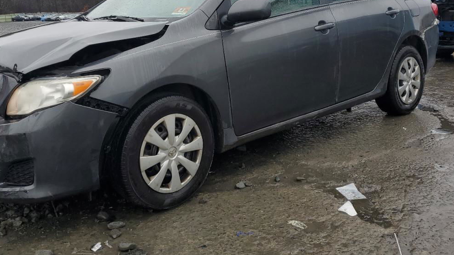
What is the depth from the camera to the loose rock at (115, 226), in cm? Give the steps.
Edges: (107, 226), (125, 223)
Physical span parallel to the image plane ≈ 10.8 cm
Span in the image = √((125 - 107)² + (226 - 223)²) = 18 px
Focal length ≈ 460 px
Distance = focal length · physical span / span in the image = 460 · 10.8 / 18 = 276.0 cm
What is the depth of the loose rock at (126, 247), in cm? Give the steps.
Edges: (117, 246), (137, 246)
Physical span parallel to the image plane ≈ 10.5 cm
Span in the image = 137 - 117 = 20 px
Distance = focal length · physical span / span in the image = 460 · 10.5 / 20 = 241.5 cm
